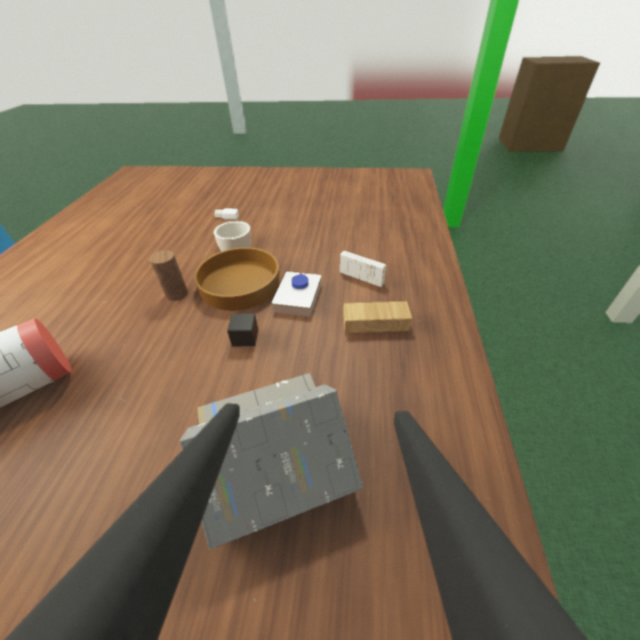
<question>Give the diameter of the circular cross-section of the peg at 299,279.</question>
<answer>0.023 m</answer>
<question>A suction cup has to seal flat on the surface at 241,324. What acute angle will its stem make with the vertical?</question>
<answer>1 deg</answer>
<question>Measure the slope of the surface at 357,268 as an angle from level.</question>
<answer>90 deg</answer>
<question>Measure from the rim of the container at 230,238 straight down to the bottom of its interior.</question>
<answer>0.026 m</answer>
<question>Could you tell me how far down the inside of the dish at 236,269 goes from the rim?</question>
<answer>0.020 m</answer>
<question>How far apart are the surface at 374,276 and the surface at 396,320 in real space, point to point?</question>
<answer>0.089 m</answer>
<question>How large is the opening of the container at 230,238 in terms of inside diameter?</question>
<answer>0.048 m</answer>
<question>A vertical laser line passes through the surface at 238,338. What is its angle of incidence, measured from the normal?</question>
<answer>90 deg</answer>
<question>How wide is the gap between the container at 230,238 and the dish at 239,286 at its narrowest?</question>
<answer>0.019 m</answer>
